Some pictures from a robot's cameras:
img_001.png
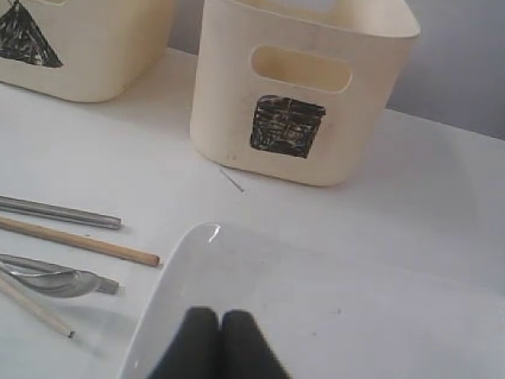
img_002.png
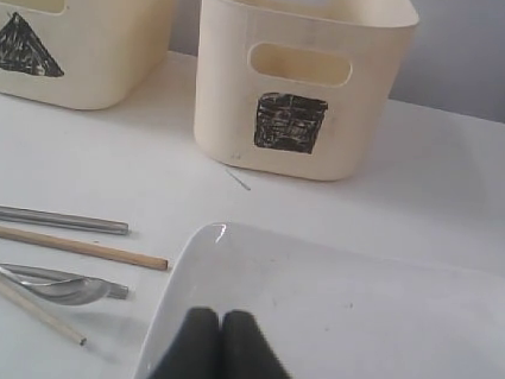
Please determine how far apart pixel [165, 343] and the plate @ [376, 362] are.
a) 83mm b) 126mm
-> b)
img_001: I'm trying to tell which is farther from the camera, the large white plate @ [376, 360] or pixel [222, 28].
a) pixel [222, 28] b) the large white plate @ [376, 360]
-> a)
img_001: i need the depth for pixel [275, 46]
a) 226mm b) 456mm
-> b)
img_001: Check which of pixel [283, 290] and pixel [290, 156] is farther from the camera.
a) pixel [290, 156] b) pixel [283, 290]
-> a)
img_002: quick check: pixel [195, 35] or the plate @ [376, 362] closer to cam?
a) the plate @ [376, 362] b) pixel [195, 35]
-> a)
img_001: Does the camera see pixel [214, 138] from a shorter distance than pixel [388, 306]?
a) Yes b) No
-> b)
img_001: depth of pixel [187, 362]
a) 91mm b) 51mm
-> a)
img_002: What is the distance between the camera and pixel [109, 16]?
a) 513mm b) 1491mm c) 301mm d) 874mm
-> a)
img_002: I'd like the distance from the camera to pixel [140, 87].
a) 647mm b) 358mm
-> a)
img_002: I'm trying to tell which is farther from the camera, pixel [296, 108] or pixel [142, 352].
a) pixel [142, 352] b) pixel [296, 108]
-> b)
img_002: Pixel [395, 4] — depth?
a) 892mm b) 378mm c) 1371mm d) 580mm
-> d)
